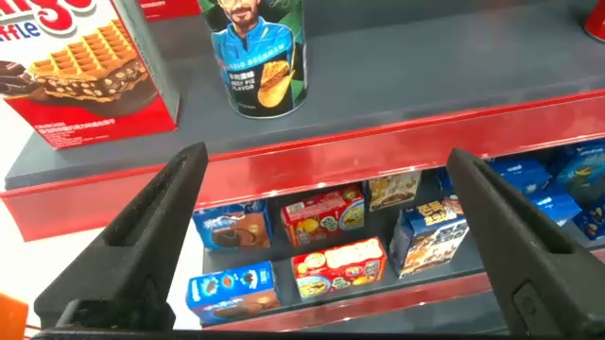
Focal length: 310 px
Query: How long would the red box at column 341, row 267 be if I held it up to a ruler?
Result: around 0.141 m
